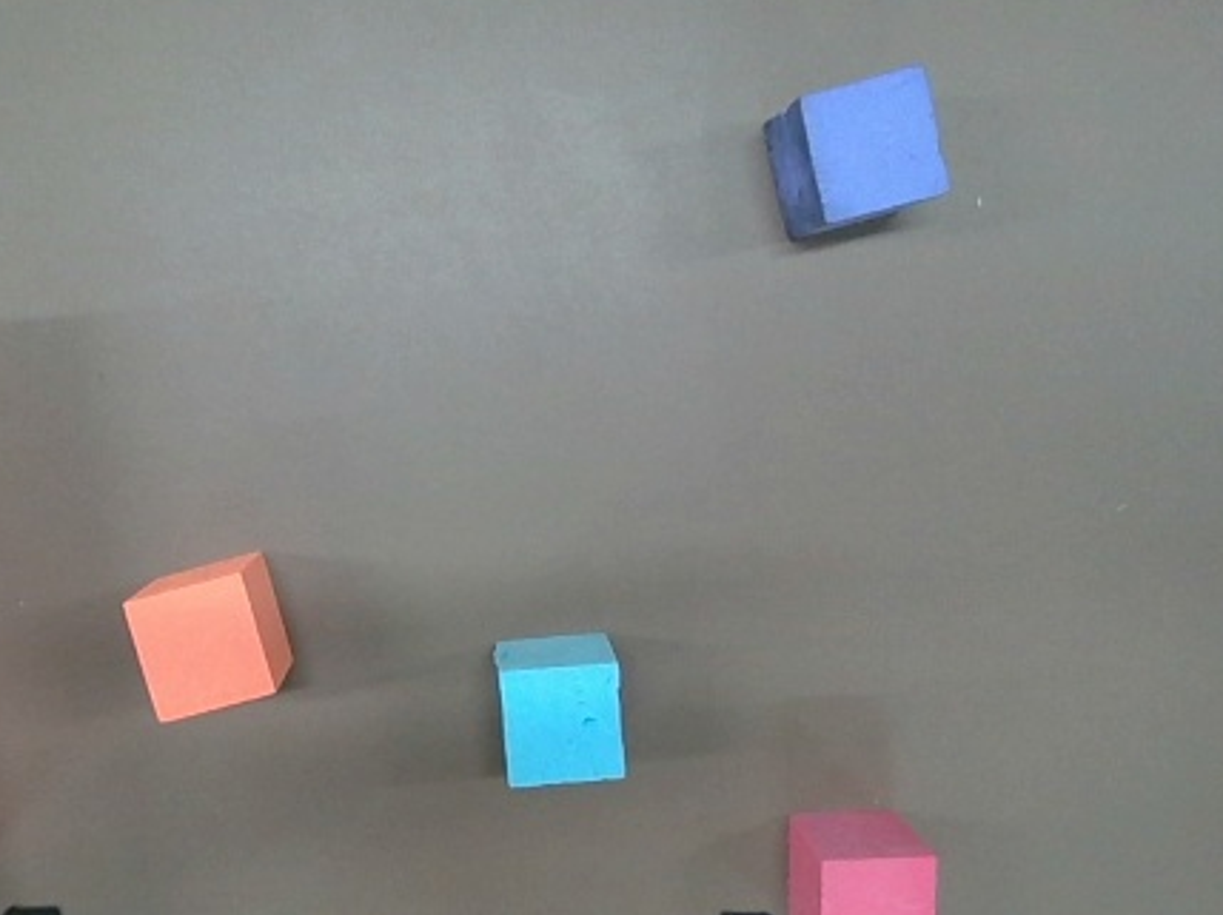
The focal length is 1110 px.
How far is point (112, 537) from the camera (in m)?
0.581
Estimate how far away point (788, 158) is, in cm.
53.2
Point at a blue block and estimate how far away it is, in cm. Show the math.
Position in the image: (859, 152)
Opposite edges: (838, 86), (874, 215)
Apparent span = √((874 - 838)² + (215 - 86)²) = 134 px
True span ≈ 6.0 cm
Depth = focal length · true span / apparent span = 1110 · 6.0 / 134 = 49.7 cm
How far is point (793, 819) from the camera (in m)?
0.604
